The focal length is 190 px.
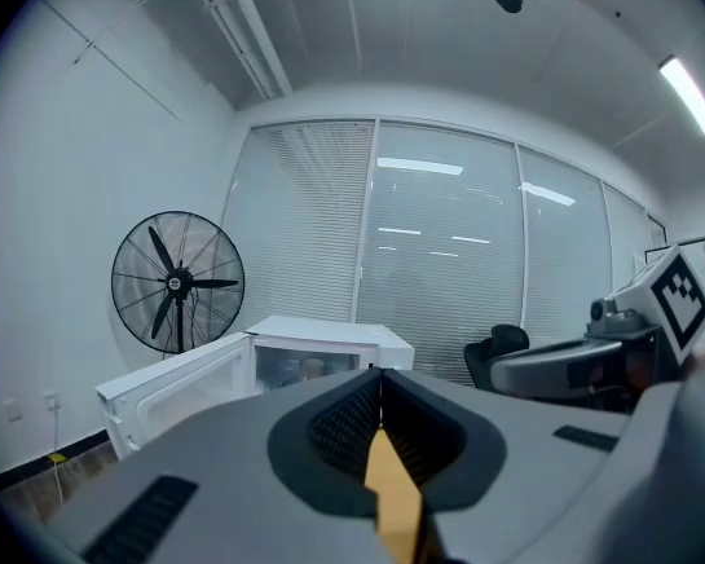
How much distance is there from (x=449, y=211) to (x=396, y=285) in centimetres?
58.5

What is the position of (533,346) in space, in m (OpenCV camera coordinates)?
(1.204, 0.452, 0.959)

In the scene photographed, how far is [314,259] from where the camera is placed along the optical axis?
1.217m

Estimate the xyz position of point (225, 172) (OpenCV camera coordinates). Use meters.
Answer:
(-1.056, -0.872, 1.351)

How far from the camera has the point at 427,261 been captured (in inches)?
43.48

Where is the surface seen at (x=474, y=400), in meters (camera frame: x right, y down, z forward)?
(0.046, 0.048, 0.061)

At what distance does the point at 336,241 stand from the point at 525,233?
50.20 inches

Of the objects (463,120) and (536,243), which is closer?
(536,243)

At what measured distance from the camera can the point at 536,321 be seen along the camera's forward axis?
96.4 cm

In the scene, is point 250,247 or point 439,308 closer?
point 439,308

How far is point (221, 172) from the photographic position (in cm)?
135.4

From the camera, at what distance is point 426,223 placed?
1114 mm

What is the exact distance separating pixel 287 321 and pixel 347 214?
80.1 cm

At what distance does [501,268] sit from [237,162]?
212.5 centimetres

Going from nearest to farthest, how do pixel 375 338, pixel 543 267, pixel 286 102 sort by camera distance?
pixel 375 338
pixel 543 267
pixel 286 102

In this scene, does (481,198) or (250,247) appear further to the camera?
(250,247)

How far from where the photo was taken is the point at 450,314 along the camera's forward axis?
1.067m

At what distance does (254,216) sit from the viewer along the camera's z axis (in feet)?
4.286

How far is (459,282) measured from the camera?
106.7 centimetres

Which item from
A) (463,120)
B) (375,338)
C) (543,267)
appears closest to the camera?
(375,338)

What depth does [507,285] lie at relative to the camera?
3.321 feet

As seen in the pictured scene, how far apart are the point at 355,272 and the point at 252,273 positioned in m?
0.703

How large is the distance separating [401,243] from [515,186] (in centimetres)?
96.6
